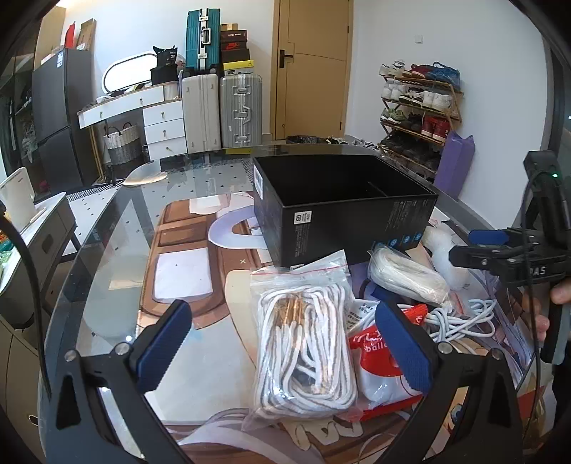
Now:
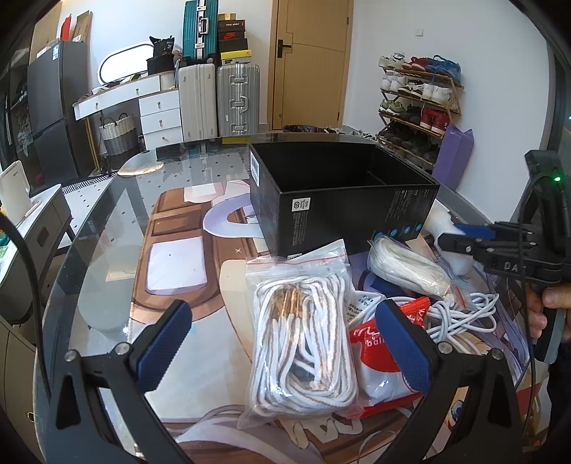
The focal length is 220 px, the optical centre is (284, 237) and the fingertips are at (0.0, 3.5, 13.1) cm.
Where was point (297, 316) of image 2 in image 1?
[300, 323]
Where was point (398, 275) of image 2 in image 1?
[397, 283]
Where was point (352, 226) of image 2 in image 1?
[353, 237]
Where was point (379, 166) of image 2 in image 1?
[380, 177]
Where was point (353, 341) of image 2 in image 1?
[353, 347]
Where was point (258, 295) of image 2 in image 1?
[262, 304]
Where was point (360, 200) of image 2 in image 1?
[359, 213]
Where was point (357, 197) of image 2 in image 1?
[357, 210]
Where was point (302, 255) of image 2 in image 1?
[304, 265]
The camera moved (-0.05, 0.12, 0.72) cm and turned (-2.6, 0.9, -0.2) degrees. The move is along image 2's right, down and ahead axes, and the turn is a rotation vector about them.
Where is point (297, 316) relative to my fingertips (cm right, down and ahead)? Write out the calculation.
Same point in image 1: (300, 323)
Lens distortion: small
With the camera's turn undone = (300, 323) rotated by (2.6, -0.9, 0.2) degrees = (296, 312)
Disparity in y = 312 - 316 = -4 px, too small to triangulate
Estimated depth ≈ 12.3 cm
Right of the camera ≈ 0.8 cm
Down from the camera ≈ 4.6 cm
From the fingertips = (right, down, depth) - fingertips = (0.8, 4.6, 12.3) - (0.0, 3.5, 13.1) = (0.8, 1.1, -0.8) cm
Between the fingers? yes
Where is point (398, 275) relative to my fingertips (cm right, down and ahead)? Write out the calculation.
Same point in image 1: (397, 283)
Lens distortion: too large to triangulate
Estimated depth ≈ 15.0 cm
Right of the camera ≈ 8.8 cm
Down from the camera ≈ 2.9 cm
From the fingertips = (right, down, depth) - fingertips = (8.8, 2.9, 15.0) - (0.0, 3.5, 13.1) = (8.8, -0.6, 1.9) cm
Between the fingers? no
